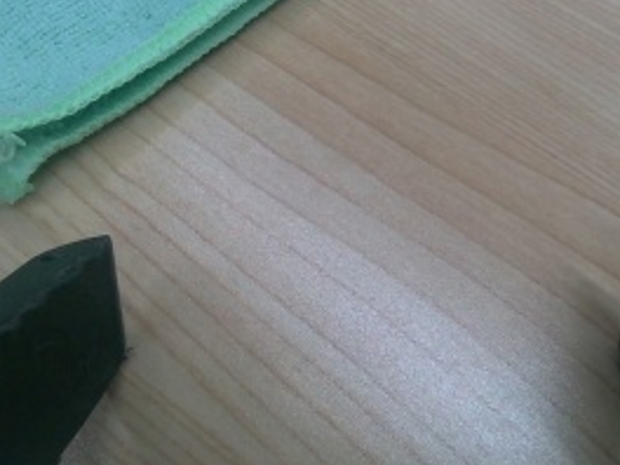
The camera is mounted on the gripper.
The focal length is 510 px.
- Can you tell if point [564, 236] is closer to the camera than the cloth near [29, 15]?
- yes
- Of point [616, 247] and point [541, 57], which has the smaller depth?
- Point [616, 247] is closer to the camera.
- Give me the depth of point [447, 109]. Give it in centimeters.
- Depth: 11.9cm.
- which is nearer, point [513, 365] or point [400, 92]
- That's point [513, 365].
- Please report the distance between the lens and point [290, 48]. Give it in centimeters.
- 12.9cm, roughly.
